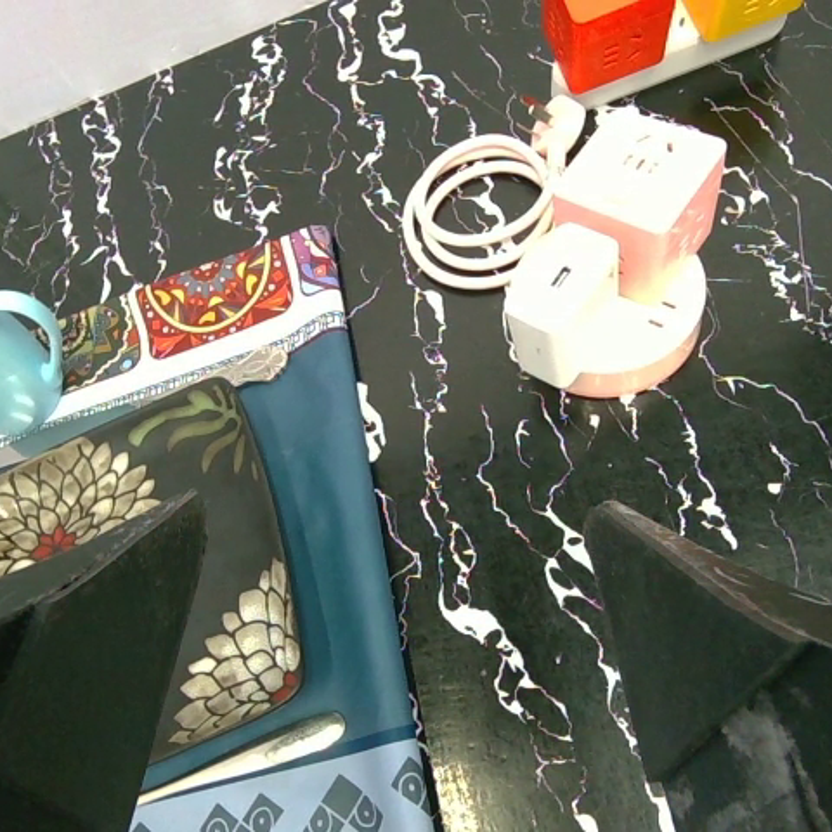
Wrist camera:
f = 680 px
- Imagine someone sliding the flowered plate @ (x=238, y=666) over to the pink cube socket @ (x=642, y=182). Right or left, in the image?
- Right.
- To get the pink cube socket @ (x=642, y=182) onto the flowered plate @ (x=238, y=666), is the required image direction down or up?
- Down.
